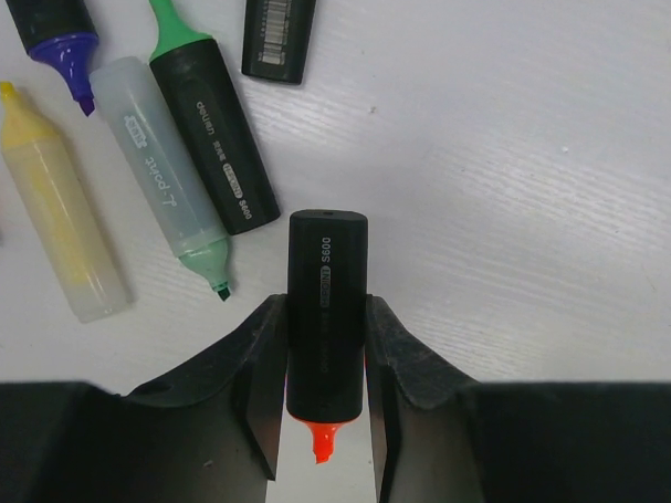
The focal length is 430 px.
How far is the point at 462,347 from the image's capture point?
7.66 inches

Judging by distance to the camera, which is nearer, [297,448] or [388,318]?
[388,318]

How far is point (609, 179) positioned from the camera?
17.6cm

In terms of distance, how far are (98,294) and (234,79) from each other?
0.11 meters

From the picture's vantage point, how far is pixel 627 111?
0.17 meters

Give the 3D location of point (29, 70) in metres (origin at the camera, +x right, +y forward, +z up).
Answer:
(-0.125, 0.179, 0.074)

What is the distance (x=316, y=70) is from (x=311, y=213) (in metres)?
0.07

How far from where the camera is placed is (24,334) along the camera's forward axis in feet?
0.67

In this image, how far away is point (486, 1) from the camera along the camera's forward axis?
0.17 meters

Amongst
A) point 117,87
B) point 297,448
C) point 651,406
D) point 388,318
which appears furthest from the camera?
point 297,448

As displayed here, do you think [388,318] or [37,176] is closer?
[388,318]

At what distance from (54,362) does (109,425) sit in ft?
0.67

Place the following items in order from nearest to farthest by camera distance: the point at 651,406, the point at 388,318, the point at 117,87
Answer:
the point at 651,406, the point at 388,318, the point at 117,87

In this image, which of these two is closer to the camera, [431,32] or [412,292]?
[431,32]

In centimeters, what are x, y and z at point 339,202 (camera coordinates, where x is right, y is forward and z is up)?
(0.2, 18.4, 2.1)

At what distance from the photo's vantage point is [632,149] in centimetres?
17.3

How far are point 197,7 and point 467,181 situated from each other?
128 mm

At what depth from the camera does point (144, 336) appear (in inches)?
7.93

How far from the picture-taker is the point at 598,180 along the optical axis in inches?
6.95

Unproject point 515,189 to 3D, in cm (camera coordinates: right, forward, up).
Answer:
(7.5, 17.9, 2.6)

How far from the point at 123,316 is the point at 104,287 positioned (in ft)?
0.06

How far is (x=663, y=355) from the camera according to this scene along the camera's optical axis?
190 mm

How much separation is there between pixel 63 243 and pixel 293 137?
0.347 feet
